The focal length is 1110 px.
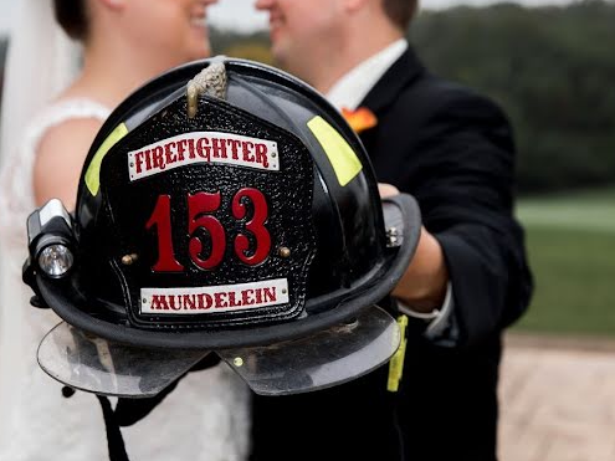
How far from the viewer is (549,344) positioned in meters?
8.82

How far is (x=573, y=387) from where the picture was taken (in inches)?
293

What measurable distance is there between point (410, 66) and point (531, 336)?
22.7 feet

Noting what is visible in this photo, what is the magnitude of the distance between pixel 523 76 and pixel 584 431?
17.9 meters

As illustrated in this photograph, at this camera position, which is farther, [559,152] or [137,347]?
[559,152]

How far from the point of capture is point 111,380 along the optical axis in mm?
1480

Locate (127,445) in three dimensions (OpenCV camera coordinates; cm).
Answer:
(-40, 48, 251)

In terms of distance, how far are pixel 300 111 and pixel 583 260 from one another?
1308 cm

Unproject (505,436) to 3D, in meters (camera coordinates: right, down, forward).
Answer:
(1.12, 1.16, 6.25)

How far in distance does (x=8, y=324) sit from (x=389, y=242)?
1902mm

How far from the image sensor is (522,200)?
22.4 m

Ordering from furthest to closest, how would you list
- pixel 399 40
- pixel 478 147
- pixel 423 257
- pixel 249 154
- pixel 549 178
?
pixel 549 178 → pixel 399 40 → pixel 478 147 → pixel 423 257 → pixel 249 154

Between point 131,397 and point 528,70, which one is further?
point 528,70

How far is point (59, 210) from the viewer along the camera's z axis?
1.57m

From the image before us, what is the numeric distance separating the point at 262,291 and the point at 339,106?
3.87 feet

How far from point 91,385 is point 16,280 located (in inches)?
62.3

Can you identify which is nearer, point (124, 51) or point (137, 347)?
point (137, 347)

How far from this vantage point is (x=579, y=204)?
70.8ft

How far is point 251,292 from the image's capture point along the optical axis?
4.74 ft

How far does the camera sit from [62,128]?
2.38 m

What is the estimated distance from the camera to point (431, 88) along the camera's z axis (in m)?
2.40

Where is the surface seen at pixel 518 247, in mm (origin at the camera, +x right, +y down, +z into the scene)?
(396, 33, 2059)

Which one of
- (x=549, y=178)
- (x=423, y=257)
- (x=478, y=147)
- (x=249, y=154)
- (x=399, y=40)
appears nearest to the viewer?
(x=249, y=154)
